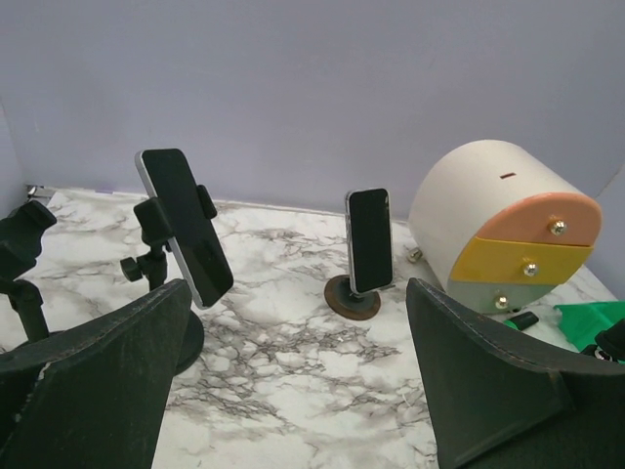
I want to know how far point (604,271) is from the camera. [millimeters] 860 millimeters
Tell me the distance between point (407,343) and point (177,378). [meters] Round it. 0.33 meters
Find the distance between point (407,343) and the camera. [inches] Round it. 23 inches
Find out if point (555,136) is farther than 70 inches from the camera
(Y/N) N
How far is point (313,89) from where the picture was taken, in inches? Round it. 25 inches
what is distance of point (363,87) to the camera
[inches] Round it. 25 inches
